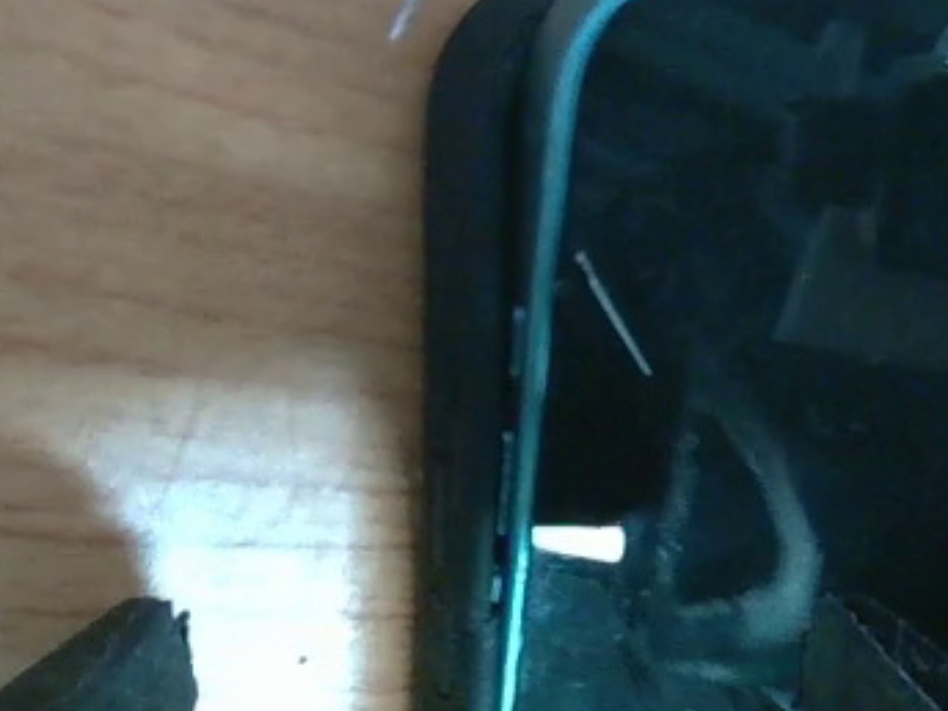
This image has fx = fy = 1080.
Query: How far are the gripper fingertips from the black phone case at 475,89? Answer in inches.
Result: 2.0
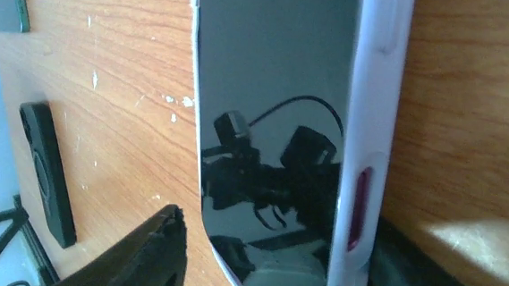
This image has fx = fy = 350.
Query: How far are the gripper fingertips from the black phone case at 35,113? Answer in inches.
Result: 12.7
